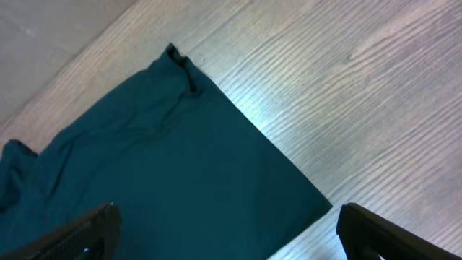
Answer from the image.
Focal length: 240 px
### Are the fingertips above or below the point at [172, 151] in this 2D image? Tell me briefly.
The fingertips appear below the point at [172, 151] in the 2D image.

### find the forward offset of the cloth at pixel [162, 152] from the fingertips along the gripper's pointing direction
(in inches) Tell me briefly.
Still 13 in.

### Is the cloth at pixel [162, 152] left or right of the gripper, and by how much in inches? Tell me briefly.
Roughly 5 in left.

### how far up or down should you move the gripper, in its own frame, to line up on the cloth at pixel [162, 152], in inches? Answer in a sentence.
Shift 6 in down.

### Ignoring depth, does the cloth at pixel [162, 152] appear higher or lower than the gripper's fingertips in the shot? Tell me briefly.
The cloth at pixel [162, 152] is higher in the shot.

